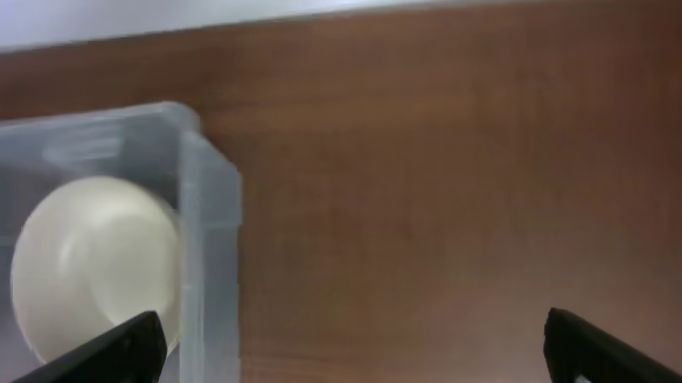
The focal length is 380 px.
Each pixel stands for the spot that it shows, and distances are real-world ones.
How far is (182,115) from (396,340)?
0.29 meters

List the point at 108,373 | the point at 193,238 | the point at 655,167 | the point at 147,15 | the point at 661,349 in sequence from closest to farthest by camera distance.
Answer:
the point at 108,373, the point at 193,238, the point at 661,349, the point at 655,167, the point at 147,15

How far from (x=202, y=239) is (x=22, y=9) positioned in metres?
0.40

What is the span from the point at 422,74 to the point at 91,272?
1.428 feet

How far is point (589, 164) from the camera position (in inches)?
15.16

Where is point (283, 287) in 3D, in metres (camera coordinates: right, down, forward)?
(-0.063, 0.105, 0.413)

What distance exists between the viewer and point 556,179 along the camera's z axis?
0.39m

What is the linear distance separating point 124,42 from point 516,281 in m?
0.57

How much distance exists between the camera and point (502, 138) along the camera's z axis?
404mm

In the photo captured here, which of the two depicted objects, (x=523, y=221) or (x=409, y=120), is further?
(x=409, y=120)

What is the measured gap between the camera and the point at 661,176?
0.37 metres

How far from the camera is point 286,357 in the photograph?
398mm

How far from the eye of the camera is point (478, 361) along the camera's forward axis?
1.205ft

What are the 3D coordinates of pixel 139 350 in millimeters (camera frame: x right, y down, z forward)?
(-46, 37, 87)

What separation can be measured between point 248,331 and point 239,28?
0.37 meters

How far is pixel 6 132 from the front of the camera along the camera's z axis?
1.126 ft

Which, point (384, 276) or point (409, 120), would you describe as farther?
point (409, 120)

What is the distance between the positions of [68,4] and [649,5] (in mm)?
659

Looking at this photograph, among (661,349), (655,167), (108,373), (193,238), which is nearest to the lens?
(108,373)

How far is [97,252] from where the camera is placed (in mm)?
421

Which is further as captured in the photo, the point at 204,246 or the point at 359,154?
the point at 359,154

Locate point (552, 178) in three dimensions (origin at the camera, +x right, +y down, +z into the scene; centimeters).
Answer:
(22.0, -1.4, 38.8)

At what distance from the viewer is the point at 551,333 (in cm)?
8.6
